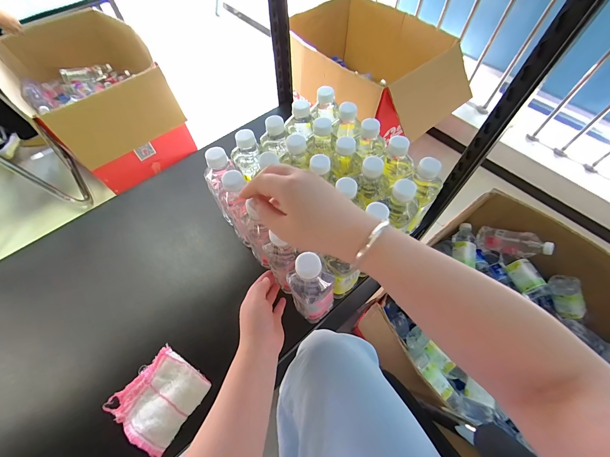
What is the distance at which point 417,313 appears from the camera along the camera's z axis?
0.249 m

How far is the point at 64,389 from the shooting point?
42.9 cm

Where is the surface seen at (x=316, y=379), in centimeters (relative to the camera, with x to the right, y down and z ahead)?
(1.8, 24.3, 43.9)

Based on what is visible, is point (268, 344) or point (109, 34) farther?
point (109, 34)

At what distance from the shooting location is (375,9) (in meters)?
1.317

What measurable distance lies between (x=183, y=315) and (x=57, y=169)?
1.578 meters

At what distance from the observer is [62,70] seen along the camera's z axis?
4.298 ft

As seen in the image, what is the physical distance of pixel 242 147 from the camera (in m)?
0.450

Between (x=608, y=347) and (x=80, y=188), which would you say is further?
(x=80, y=188)

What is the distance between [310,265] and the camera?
13.08 inches

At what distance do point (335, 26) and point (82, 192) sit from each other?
5.082ft

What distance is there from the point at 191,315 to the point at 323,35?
5.546 ft

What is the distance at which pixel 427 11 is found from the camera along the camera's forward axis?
1301 mm

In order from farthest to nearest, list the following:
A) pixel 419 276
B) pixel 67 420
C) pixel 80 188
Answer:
pixel 80 188
pixel 67 420
pixel 419 276

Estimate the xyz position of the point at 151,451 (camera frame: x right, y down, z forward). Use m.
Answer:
(-0.201, 0.293, 0.361)

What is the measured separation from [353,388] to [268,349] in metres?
0.169

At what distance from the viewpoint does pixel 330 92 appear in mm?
492

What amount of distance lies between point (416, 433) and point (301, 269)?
31.7 centimetres

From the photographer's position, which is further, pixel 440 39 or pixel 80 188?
pixel 80 188

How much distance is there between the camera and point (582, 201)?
110.1 centimetres

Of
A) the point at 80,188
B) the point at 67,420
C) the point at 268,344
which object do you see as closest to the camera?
the point at 268,344

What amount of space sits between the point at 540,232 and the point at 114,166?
1532 millimetres

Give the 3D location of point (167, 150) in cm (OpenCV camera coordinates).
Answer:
(-65.0, -36.9, 129.8)
